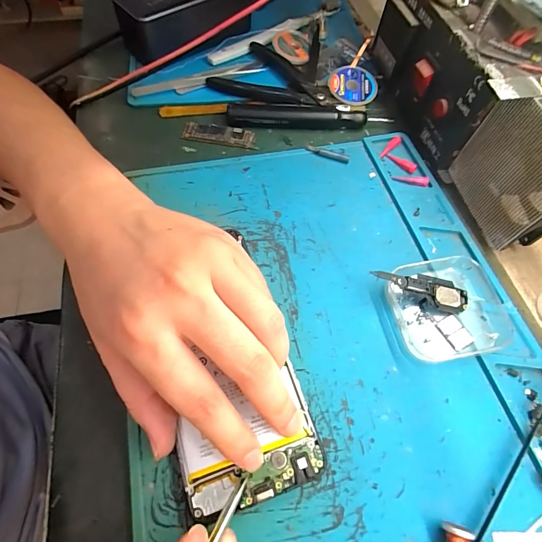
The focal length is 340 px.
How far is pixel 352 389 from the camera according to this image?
203mm

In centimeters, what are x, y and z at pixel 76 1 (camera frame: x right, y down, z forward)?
(-44.9, -62.1, 77.1)

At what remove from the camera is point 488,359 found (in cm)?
21.1

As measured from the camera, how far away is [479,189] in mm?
252

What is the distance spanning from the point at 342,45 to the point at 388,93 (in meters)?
0.079

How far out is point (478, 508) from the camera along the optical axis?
0.179 meters

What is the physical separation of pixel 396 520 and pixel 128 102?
0.368 meters

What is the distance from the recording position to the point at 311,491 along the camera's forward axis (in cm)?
17.9

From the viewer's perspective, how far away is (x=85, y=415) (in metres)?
0.196

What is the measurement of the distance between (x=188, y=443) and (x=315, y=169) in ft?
0.712

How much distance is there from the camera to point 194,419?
15.0cm

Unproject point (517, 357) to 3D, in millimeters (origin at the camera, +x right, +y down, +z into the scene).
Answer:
(151, 53, 213)

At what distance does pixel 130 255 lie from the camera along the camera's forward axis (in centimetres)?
16.0

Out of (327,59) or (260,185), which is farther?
(327,59)

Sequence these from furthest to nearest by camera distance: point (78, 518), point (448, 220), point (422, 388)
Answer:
1. point (448, 220)
2. point (422, 388)
3. point (78, 518)

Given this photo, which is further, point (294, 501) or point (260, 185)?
point (260, 185)

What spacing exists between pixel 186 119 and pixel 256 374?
9.80 inches

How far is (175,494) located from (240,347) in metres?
0.090

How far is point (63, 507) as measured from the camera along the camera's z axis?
0.170 meters

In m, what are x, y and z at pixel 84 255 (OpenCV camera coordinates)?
(-0.093, -0.008, 0.170)

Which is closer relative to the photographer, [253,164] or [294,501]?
[294,501]

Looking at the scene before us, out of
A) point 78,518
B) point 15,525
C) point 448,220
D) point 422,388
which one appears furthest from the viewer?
point 15,525

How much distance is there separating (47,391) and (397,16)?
49.8 centimetres
